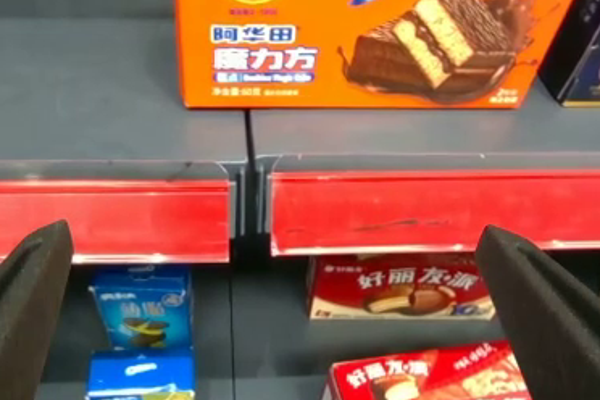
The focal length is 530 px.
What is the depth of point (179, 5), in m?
0.229
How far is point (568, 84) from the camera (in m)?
0.266
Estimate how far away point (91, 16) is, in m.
0.330
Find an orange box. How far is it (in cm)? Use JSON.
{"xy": [305, 36], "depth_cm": 24.1}
